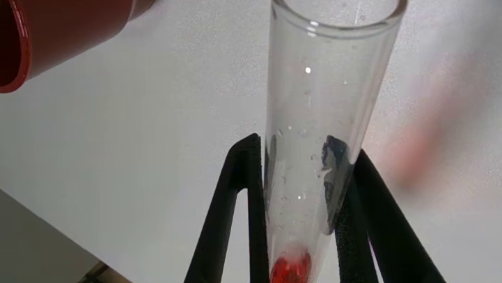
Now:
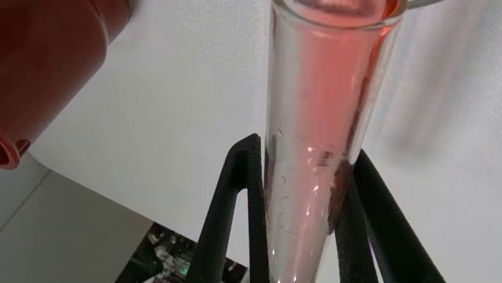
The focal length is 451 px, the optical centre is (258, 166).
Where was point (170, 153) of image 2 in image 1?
[141, 161]
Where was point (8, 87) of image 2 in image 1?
[47, 0]
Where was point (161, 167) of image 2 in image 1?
[124, 181]
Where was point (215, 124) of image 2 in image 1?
[200, 127]
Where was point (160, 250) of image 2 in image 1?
out of view
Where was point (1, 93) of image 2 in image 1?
[40, 2]
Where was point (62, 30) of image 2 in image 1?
out of view
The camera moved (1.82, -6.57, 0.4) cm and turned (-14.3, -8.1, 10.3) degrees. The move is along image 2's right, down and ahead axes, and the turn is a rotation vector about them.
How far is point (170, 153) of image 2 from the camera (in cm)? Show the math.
Same point in image 1: (141, 161)
Lens distortion: small
Without the rotation = (141, 161) rotated by (14.3, 8.1, -10.3) degrees = (195, 64)
Shift in y = 64 − 153 = -89 px
Pixels from centre = 64 − 166 = -102 px
Depth = (focal length × move down − pixels from centre × move ahead) / shift = (451 × (-6.57) − (-102) × 0.4) / (-89) = (-2963.07 − (-40.8)) / (-89) = -2922.27 / (-89) = 32.8 cm
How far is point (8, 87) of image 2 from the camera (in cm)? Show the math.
Same point in image 1: (47, 0)
Lens distortion: small
Without the rotation = (47, 0) rotated by (14.3, 8.1, -10.3) degrees = (63, -88)
Shift in y = -88 − 87 = -175 px
Pixels from centre = -88 − 166 = -254 px
Depth = (focal length × move down − pixels from centre × move ahead) / shift = (451 × (-6.57) − (-254) × 0.4) / (-175) = (-2963.07 − (-101.6)) / (-175) = -2861.47 / (-175) = 16.4 cm
